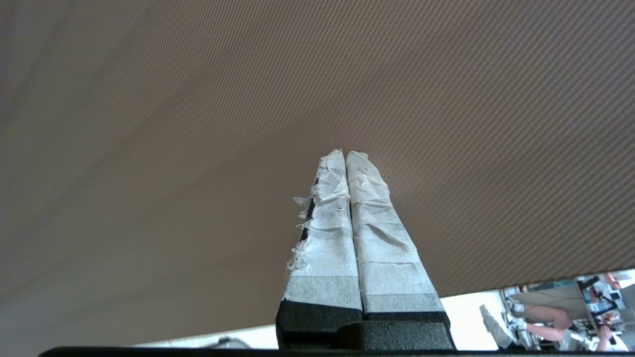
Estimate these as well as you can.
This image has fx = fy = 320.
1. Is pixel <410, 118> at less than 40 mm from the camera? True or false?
False.
